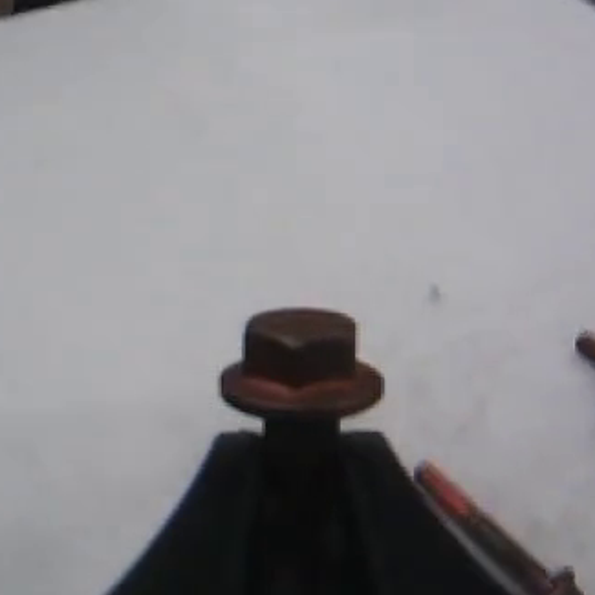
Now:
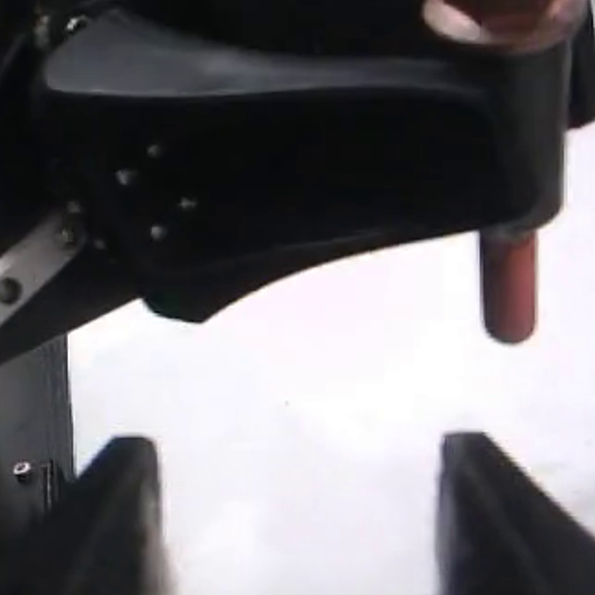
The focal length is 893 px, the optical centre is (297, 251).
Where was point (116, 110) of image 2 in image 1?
out of view
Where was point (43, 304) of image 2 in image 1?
moved
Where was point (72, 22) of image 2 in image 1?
out of view
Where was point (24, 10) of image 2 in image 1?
out of view
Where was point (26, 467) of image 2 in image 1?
out of view
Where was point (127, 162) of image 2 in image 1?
out of view
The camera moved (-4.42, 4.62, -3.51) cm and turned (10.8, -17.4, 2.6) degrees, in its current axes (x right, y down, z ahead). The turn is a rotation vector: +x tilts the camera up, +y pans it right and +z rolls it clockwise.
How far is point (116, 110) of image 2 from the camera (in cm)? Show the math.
In image 1: out of view, so can't triangulate
Depth ≈ 14.3 cm
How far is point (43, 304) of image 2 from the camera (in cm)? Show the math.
In image 1: it moved, so can't triangulate
Depth ≈ 16.1 cm
